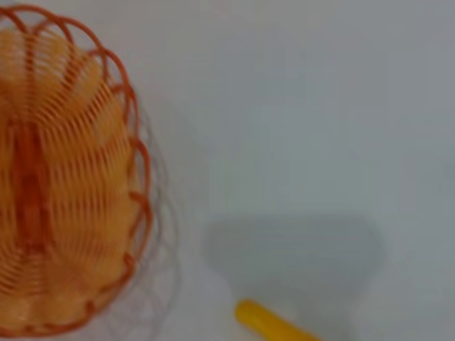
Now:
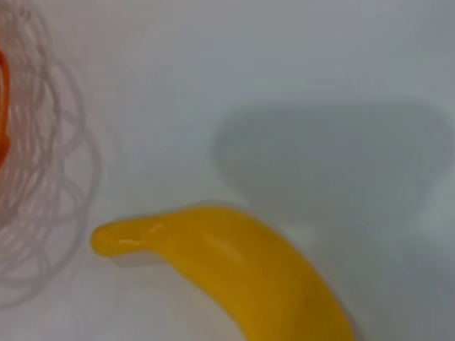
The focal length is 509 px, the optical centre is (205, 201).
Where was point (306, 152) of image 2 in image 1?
[339, 323]
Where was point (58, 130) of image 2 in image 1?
[157, 253]
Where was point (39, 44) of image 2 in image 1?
[159, 184]
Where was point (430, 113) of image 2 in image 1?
[438, 320]
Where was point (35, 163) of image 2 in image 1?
[133, 274]
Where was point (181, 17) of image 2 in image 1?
[267, 192]
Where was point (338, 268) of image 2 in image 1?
out of view
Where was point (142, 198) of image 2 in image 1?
[206, 325]
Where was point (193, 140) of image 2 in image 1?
[255, 289]
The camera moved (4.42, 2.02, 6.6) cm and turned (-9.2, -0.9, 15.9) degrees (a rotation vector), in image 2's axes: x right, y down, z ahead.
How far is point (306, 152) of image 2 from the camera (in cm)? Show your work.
Match in image 1: (339, 323)
Lens distortion: small
Without the rotation = (339, 323) rotated by (9.2, 0.9, -15.9) degrees = (362, 199)
Parallax in x = 362 - 306 = 56 px
Pixels from centre = 362 - 205 = 157 px
Depth = (focal length × move right - pixels from centre × move ahead) / parallax = (509 × 4.42 - 157 × 6.6) / 56 = (2249.78 - 1036.2) / 56 = 1213.58 / 56 = 21.7 cm
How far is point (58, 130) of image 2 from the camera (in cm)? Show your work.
Match in image 1: (157, 253)
Lens distortion: small
Without the rotation = (157, 253) rotated by (9.2, 0.9, -15.9) degrees = (170, 182)
Parallax in x = 170 - 58 = 112 px
Pixels from centre = 170 - 205 = -35 px
Depth = (focal length × move right - pixels from centre × move ahead) / parallax = (509 × 4.42 - (-35) × 6.6) / 112 = (2249.78 - (-231)) / 112 = 2480.78 / 112 = 22.1 cm
